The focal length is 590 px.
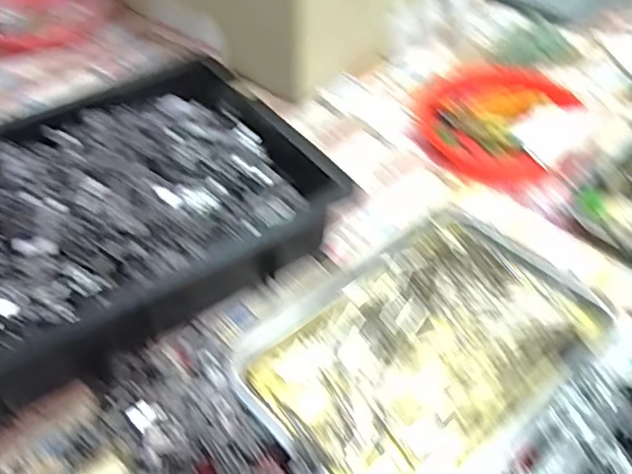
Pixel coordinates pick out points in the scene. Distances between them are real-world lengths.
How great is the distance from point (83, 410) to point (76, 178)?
0.745ft

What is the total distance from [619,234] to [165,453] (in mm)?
489

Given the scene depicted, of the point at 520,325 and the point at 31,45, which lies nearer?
the point at 520,325

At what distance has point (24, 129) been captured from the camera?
0.63 metres

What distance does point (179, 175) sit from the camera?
23.59 inches

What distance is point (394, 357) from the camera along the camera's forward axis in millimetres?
528

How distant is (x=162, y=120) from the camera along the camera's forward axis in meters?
0.67

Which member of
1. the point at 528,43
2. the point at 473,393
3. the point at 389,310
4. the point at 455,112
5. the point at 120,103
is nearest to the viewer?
the point at 473,393

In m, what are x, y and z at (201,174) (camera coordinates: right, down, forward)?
(-0.120, -0.064, 0.608)

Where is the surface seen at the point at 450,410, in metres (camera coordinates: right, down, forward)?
(0.109, 0.142, 0.491)

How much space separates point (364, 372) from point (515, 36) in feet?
1.97

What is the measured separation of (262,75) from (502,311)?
0.79 m

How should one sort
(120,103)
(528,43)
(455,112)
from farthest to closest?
(528,43) > (455,112) > (120,103)

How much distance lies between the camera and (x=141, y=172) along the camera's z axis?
0.60 metres

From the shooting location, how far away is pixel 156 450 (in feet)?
1.47

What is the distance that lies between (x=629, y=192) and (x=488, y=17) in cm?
39.5

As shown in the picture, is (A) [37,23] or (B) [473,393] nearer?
(B) [473,393]

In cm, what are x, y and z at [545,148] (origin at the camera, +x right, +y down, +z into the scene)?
(26.5, -10.3, 70.7)

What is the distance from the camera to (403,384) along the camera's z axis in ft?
1.67

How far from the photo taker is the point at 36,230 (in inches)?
21.33

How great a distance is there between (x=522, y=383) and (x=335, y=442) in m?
0.16

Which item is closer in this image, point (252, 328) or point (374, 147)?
point (252, 328)

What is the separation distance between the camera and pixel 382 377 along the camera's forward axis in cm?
51.2
